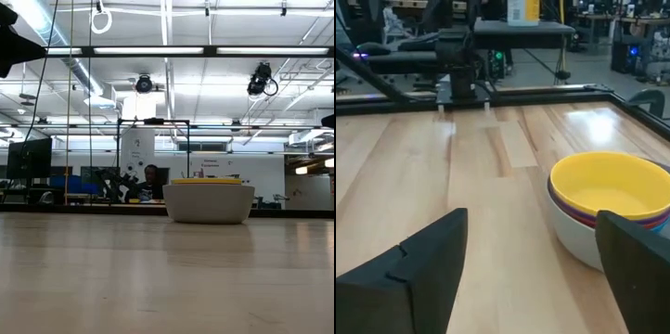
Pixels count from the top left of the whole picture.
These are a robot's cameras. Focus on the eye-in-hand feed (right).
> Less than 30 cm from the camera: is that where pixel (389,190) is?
No
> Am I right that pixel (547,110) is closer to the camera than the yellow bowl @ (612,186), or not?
No
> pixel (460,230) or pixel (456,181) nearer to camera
pixel (460,230)
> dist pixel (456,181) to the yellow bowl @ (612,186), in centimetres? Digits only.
21.6
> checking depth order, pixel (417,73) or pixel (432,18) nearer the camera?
pixel (432,18)
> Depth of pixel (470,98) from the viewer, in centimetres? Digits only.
72.2
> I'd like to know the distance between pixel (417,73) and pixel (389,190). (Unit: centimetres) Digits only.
72.7
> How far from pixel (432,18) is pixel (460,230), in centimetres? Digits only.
42.1
